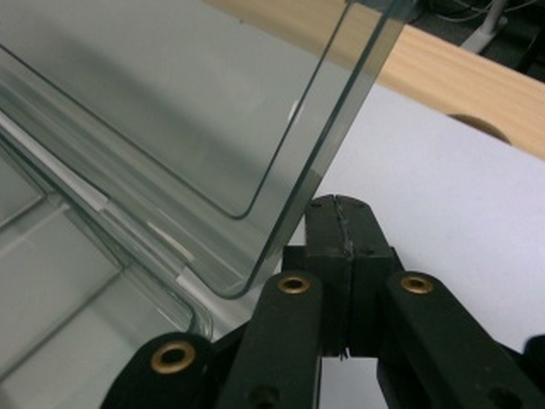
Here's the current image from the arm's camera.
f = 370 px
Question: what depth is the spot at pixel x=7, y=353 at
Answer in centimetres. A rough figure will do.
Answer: Approx. 11 centimetres

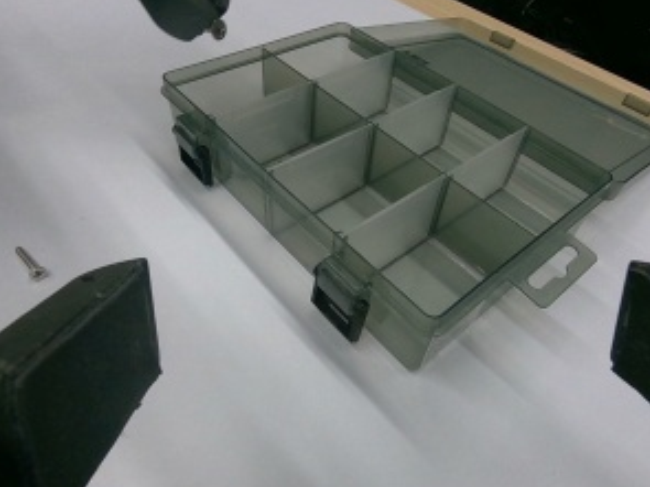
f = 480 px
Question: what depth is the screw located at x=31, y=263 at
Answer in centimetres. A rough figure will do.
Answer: Approx. 22 centimetres

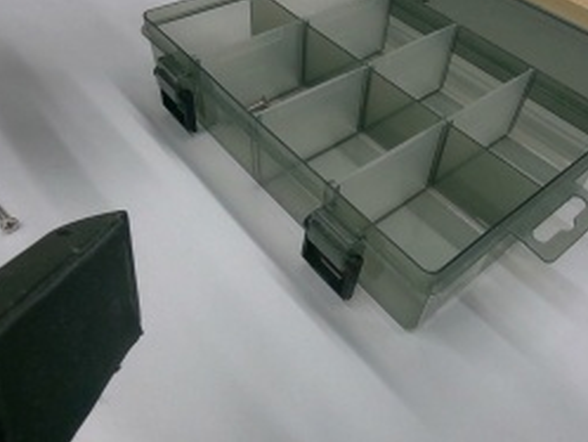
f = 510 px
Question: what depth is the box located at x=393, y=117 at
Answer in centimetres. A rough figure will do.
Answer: Approx. 23 centimetres

